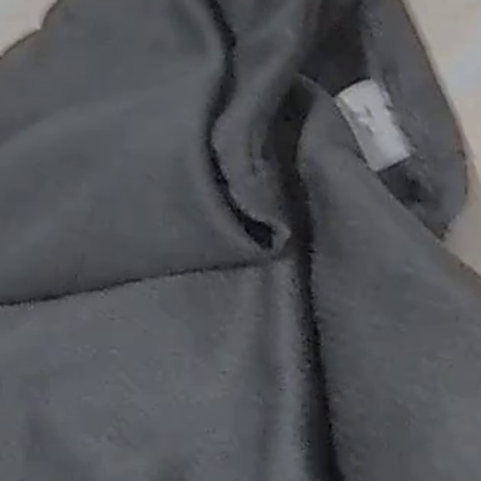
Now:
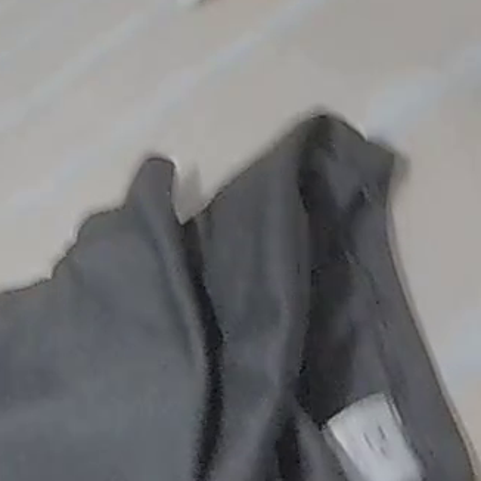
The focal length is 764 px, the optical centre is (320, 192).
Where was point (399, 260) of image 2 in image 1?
out of view
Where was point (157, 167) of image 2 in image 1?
out of view
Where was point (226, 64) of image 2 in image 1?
out of view
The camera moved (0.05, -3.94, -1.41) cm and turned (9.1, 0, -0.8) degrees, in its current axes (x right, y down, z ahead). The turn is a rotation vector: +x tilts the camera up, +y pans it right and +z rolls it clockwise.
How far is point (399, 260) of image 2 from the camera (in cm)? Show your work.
Match in image 1: out of view, so can't triangulate
Depth ≈ 19.3 cm
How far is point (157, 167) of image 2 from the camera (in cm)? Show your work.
Match in image 1: out of view, so can't triangulate
Depth ≈ 24.6 cm
